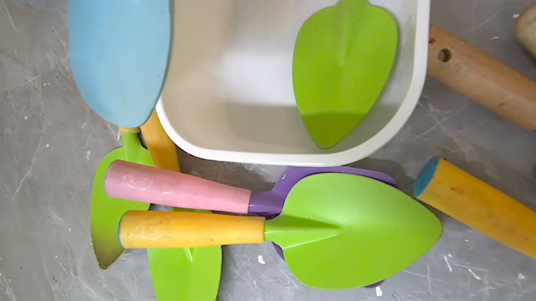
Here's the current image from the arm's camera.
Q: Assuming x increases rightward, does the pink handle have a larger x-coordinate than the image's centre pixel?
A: No.
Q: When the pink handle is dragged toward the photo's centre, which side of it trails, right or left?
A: Left.
